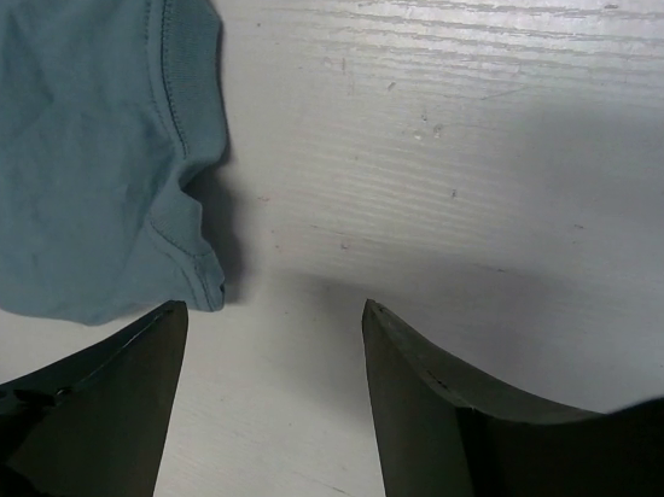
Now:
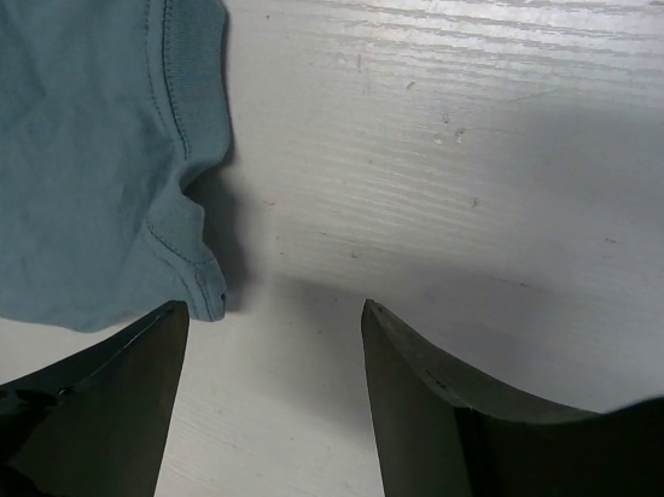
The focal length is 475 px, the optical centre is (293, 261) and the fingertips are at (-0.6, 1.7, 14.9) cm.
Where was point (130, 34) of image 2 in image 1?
[132, 44]
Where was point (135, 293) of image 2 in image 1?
[139, 286]
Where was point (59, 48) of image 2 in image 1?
[66, 58]
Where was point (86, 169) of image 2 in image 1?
[92, 170]
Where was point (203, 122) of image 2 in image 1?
[200, 124]
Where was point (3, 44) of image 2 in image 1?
[14, 55]
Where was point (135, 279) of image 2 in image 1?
[139, 272]
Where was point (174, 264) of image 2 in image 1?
[175, 257]
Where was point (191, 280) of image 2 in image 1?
[191, 272]
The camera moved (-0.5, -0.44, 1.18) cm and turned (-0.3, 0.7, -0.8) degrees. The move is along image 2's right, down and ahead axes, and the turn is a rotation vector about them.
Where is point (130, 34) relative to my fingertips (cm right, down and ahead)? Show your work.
In image 1: (132, 44)
Lens distortion: small
Corrected for the turn = (132, 44) rotated by (0.3, -0.7, 0.8) degrees = (128, 38)
Parallax in y = 38 - 34 = 4 px, too small to triangulate
Depth: about 17.3 cm
Right of the camera = (x - centre x) * depth / focal length = (130 - 293) * 17.3 / 475 = -5.9 cm
Down from the camera = (y - centre y) * depth / focal length = (34 - 261) * 17.3 / 475 = -8.3 cm
Offset = (right, down, depth) - fingertips = (-5.9, -8.3, 17.3) - (-0.6, 1.7, 14.9) = (-5.3, -10.0, 2.4) cm
Between the fingers? no
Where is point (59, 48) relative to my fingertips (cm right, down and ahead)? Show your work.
In image 1: (66, 58)
Lens distortion: small
Corrected for the turn = (66, 58) rotated by (0.3, -0.7, 0.8) degrees = (61, 51)
Parallax in y = 51 - 48 = 3 px, too small to triangulate
Depth: about 18.4 cm
Right of the camera: about -9.2 cm
Down from the camera: about -8.4 cm
Offset = (right, down, depth) - fingertips = (-9.2, -8.4, 18.4) - (-0.6, 1.7, 14.9) = (-8.6, -10.1, 3.5) cm
Between the fingers? no
